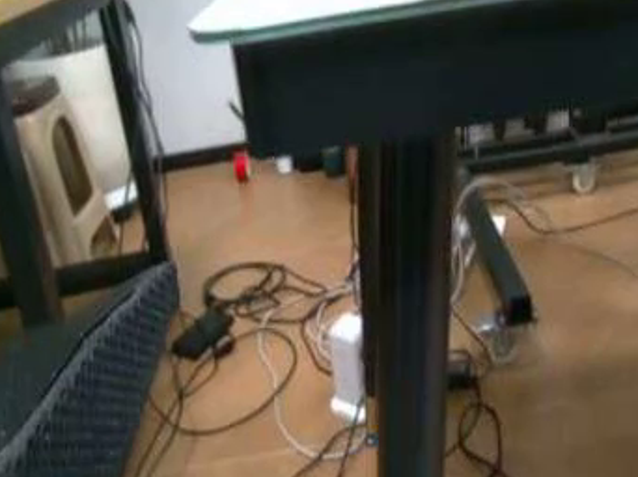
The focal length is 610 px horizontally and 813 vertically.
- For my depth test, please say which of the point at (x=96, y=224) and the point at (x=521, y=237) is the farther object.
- the point at (x=96, y=224)
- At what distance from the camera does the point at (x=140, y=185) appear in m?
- ~1.69 m
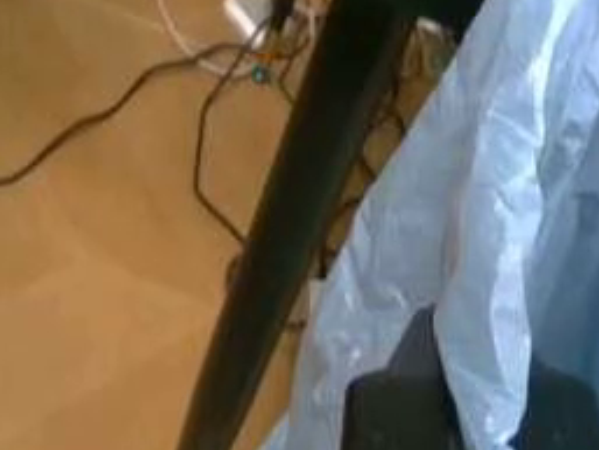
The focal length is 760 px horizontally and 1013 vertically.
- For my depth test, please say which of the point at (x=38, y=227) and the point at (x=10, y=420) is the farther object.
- the point at (x=38, y=227)
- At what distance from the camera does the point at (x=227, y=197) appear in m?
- ~1.20 m
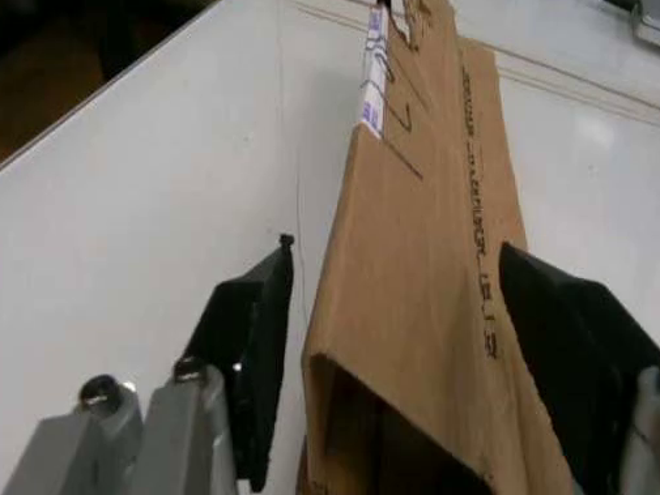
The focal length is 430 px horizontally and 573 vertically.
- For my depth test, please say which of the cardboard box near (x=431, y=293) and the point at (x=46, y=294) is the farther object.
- the point at (x=46, y=294)
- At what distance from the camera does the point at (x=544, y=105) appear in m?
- ~0.28 m
